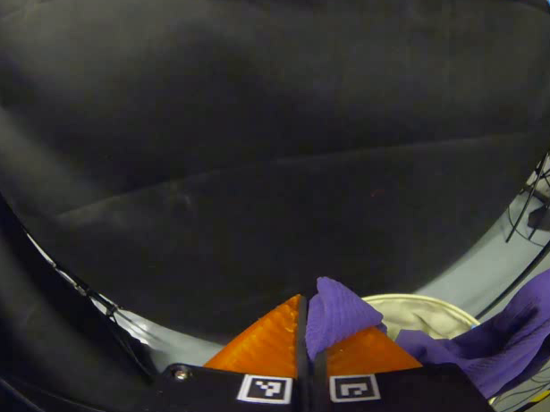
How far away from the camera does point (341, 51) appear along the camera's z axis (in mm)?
327

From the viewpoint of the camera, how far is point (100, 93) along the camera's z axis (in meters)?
0.295

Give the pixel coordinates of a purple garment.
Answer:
(501, 343)

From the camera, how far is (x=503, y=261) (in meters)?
0.949

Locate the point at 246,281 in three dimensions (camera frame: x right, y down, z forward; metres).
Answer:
(-0.060, 0.173, 0.559)

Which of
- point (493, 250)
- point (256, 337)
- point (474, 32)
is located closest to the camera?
point (256, 337)

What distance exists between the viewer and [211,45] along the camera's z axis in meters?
0.297

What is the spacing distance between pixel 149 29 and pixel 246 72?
0.480 ft

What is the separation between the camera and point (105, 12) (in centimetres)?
23.0

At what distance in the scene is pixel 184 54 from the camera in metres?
0.296

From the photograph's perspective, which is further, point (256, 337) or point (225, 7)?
point (225, 7)

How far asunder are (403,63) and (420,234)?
460 millimetres

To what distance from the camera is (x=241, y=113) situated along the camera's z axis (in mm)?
362

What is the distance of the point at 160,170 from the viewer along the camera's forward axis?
38.0cm

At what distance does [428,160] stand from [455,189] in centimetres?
15.2

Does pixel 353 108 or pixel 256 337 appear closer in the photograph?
pixel 256 337

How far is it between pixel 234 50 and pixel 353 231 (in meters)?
0.425

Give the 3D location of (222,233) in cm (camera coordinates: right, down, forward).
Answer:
(-8.8, 5.3, 47.1)
